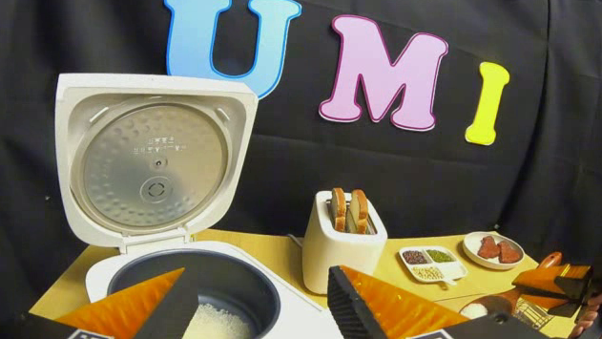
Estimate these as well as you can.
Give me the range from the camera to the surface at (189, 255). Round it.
roughly 0.40m
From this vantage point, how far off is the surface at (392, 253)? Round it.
roughly 0.74m
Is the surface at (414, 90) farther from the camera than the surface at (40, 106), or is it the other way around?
the surface at (414, 90)
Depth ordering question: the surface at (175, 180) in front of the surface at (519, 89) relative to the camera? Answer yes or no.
yes
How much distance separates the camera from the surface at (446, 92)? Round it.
roughly 0.81m
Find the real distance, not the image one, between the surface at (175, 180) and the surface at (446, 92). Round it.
roughly 0.79m
